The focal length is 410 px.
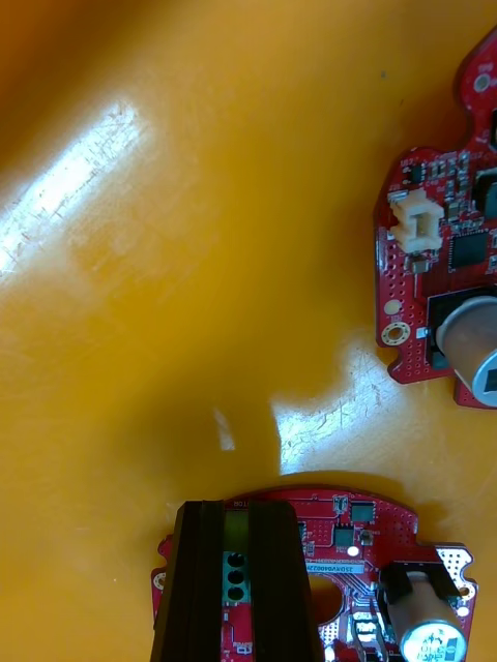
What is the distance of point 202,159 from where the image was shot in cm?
7.4

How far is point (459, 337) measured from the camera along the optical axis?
0.08m

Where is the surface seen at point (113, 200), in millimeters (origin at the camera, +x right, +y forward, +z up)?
(-24, 76, 23)

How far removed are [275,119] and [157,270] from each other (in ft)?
0.12

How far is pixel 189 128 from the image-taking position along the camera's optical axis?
0.237 ft

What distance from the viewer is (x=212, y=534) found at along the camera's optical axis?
0.290 feet

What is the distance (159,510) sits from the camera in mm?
107

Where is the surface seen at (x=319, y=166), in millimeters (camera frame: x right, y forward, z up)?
(15, 76, 29)

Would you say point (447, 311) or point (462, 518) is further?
point (462, 518)

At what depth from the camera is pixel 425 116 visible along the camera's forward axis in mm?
73

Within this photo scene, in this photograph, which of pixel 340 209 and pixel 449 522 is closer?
pixel 340 209

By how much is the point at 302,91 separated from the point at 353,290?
3.9 cm

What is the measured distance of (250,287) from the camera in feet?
0.28

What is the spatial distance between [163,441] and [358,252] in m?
0.06

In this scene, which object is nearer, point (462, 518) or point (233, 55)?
point (233, 55)

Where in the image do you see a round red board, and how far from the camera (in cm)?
[343, 538], 10.9 cm

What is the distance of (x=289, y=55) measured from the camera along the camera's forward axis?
0.07 metres
